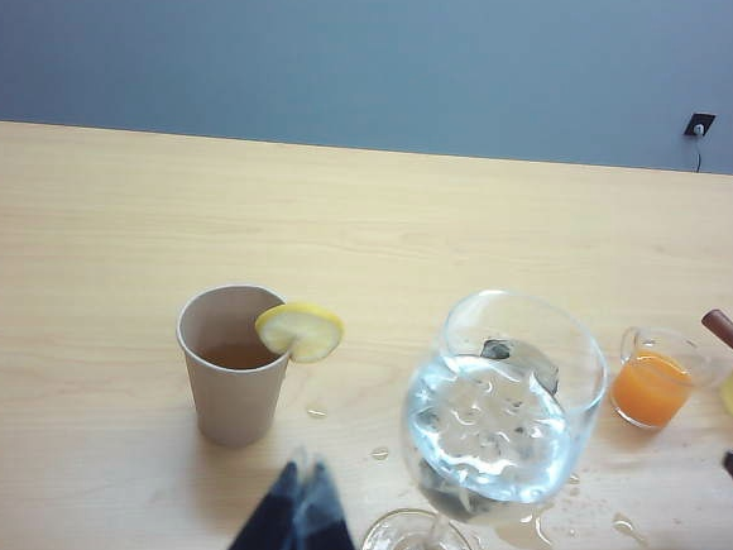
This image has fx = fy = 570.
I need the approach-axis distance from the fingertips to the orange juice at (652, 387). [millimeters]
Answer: 274
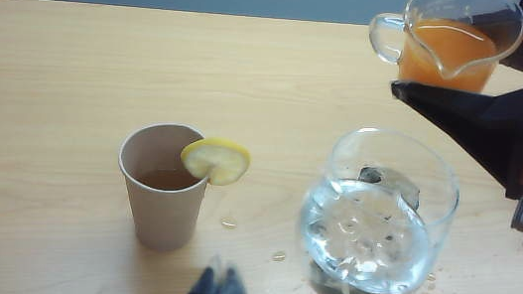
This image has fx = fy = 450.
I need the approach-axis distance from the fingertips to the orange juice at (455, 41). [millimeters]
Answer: 167
